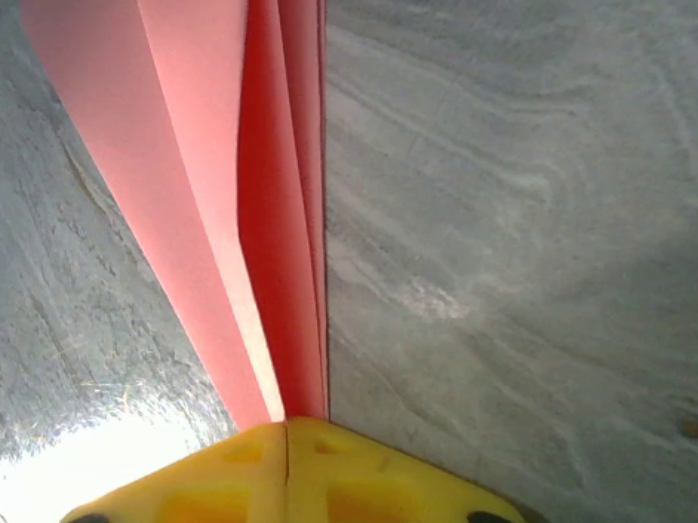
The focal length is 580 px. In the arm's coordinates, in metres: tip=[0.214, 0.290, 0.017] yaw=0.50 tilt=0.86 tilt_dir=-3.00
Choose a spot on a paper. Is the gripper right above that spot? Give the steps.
Paper: pixel (180, 97)
Going straight down, the gripper lands at: (303, 443)
Offset right in the image ~ -0.026 m
Offset up in the image ~ 0.056 m
Image right, in the arm's axes = (cos(yaw), sin(yaw)) = (cos(0.50), sin(0.50)) = (0.878, 0.479)
Image up, in the arm's axes = (-sin(yaw), cos(yaw)) = (-0.479, 0.878)
Move = offset right * image right + offset up * image up = -0.026 * (0.878, 0.479) + 0.056 * (-0.479, 0.878) = (-0.050, 0.037) m
Goal = tip + move = (0.214, 0.290) + (-0.050, 0.037) = (0.164, 0.327) m
Distance to move = sqrt((-0.050)**2 + 0.037**2) = 0.062 m
Lined up (within 0.02 m)? 0.062 >= 0.02, so no
